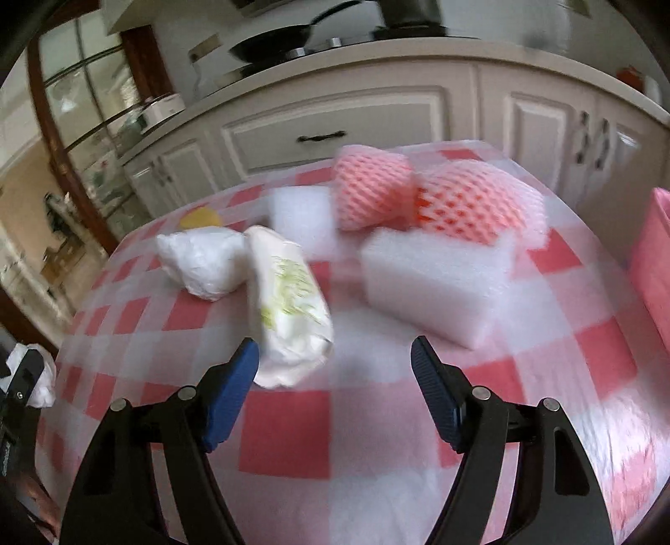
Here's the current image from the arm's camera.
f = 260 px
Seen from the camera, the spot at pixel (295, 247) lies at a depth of 17 centimetres.
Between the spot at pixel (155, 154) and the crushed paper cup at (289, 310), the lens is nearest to the crushed paper cup at (289, 310).
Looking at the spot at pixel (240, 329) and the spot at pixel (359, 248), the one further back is the spot at pixel (359, 248).
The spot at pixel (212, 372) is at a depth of 9 centimetres.
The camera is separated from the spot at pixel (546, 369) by 11 centimetres.
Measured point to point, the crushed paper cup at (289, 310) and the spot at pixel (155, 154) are 109 centimetres apart.
